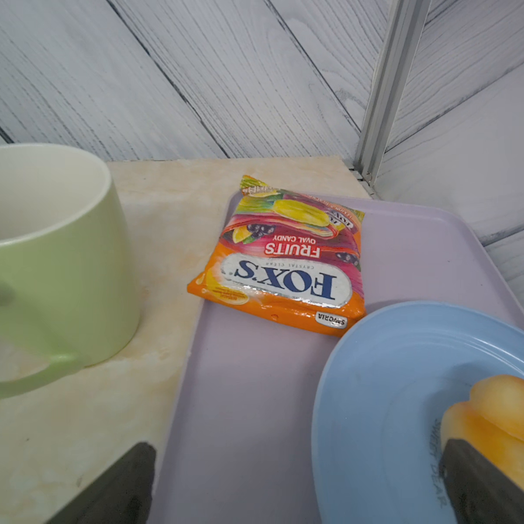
Is the gripper going to be short of the green mug at pixel (19, 253) even after moving 20 mm in the direction it points? Answer yes or no.
Yes
How far laterally do the gripper fingers have to travel to be aligned with the green mug at pixel (19, 253) in millimetres? A rough figure will do.
Left: 107 mm
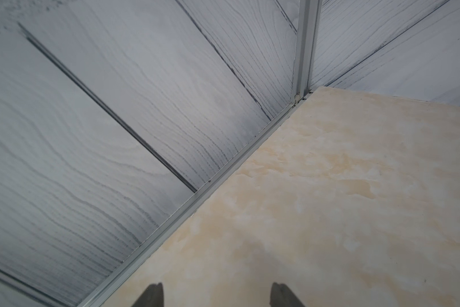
Is the gripper going to be short of the metal rail at pixel (197, 200) even after moving 80 mm in the direction it points? Answer yes or no.
Yes
How far laterally do the gripper fingers have to travel to be aligned with the metal rail at pixel (197, 200) in millimetres? A rough figure will do.
Left: 20 mm
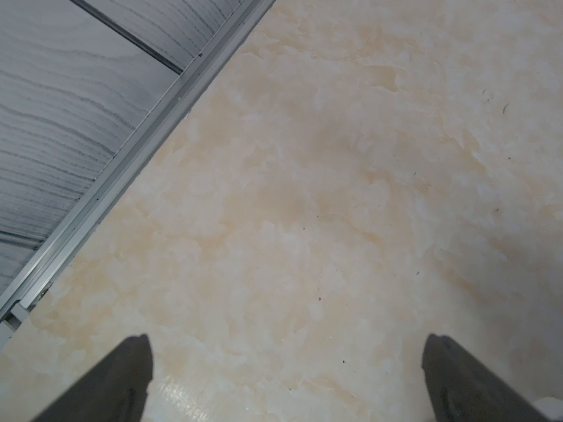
Is the gripper going to be short of the metal rail at pixel (165, 111) even after moving 600 mm in the direction it points? Answer yes or no.
No
How far laterally do the gripper fingers have to travel to be aligned with the metal rail at pixel (165, 111) in millimetres? A rough figure will do.
Left: 122 mm
